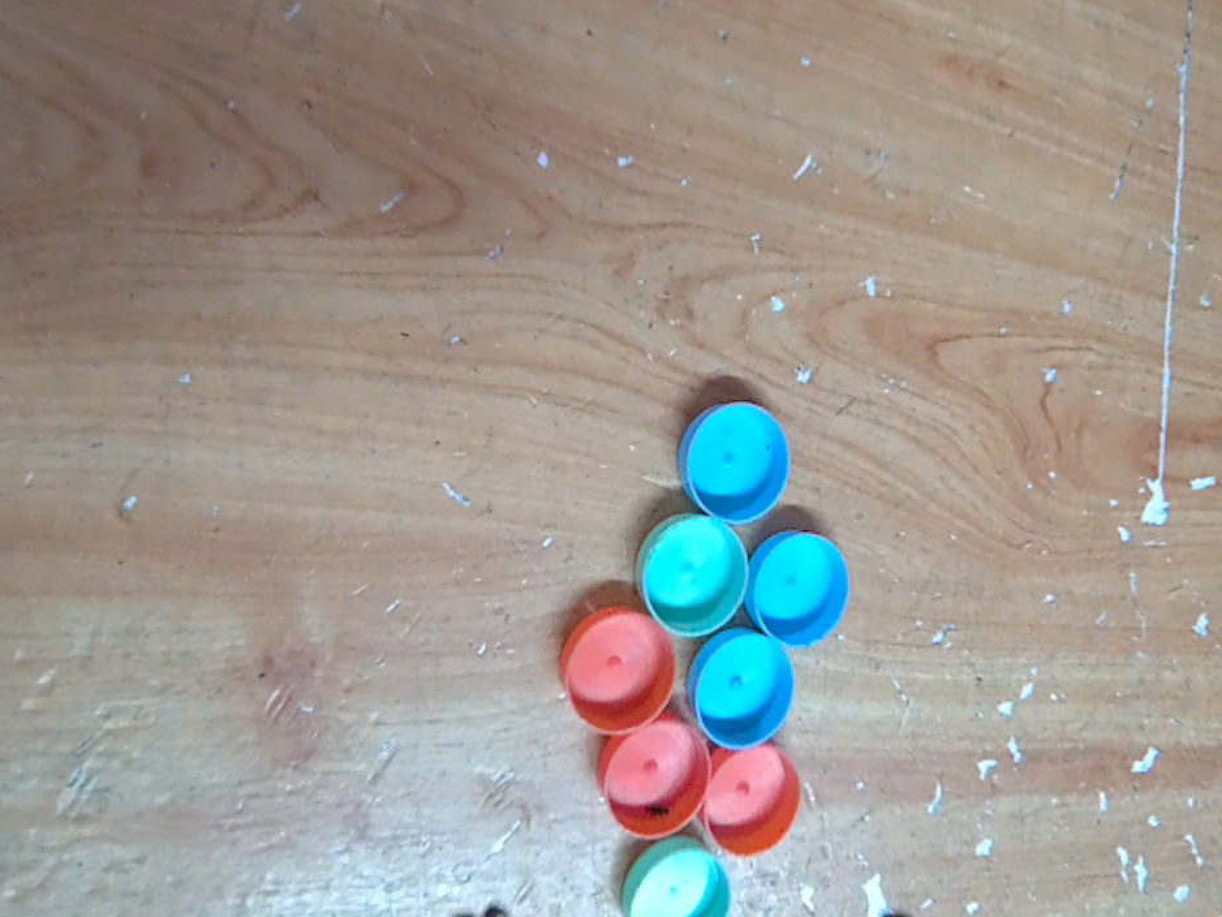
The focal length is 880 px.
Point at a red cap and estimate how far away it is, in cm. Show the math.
Location: (622, 659)
Opposite edges: (595, 612), (644, 724)
Apparent size = √((644 - 595)² + (724 - 612)²) = 122 px
True size ≈ 2.8 cm
Depth = focal length × true size / apparent size = 880 × 2.8 / 122 = 20.2 cm
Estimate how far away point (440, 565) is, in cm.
19.0
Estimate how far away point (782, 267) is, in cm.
21.4
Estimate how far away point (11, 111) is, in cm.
15.5
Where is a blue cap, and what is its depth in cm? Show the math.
Location: (795, 572)
Opposite edges: (791, 645), (805, 532)
Apparent size = √((805 - 791)² + (645 - 532)²) = 114 px
True size ≈ 2.7 cm
Depth = focal length × true size / apparent size = 880 × 2.7 / 114 = 20.8 cm
